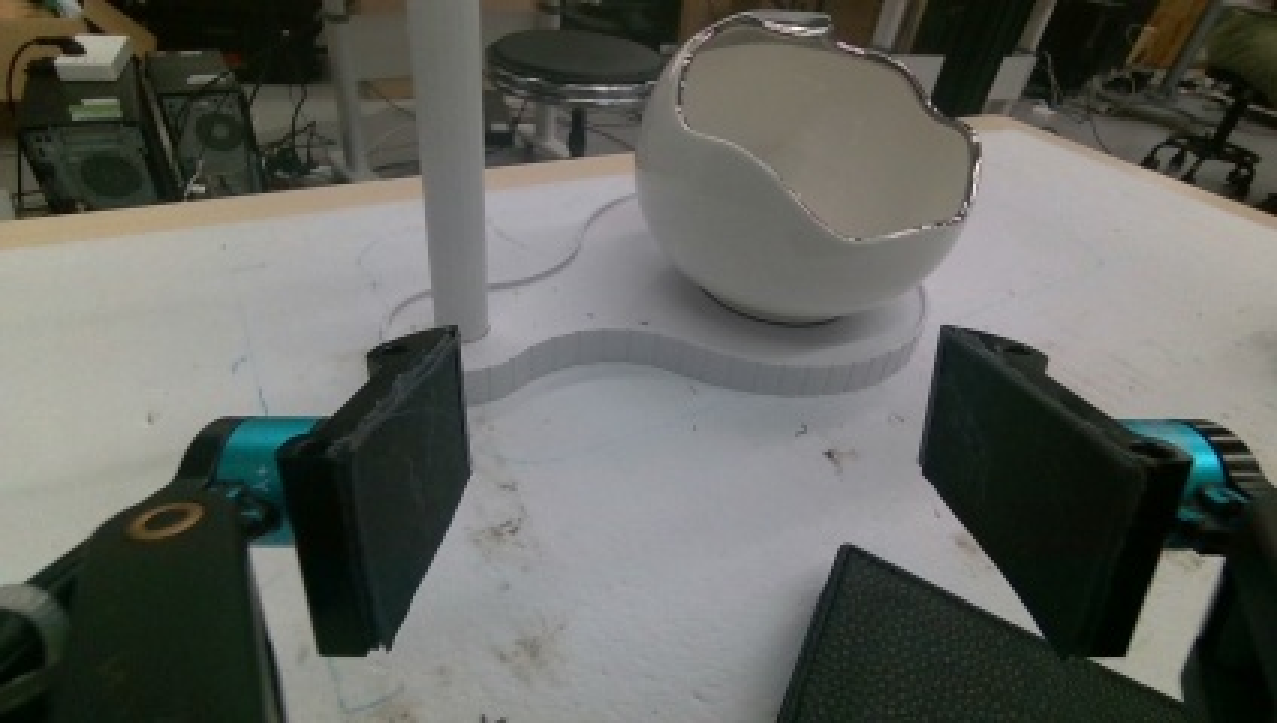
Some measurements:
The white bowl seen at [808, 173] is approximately 12.3 centimeters in width.
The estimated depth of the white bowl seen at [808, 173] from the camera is 31.2 centimeters.
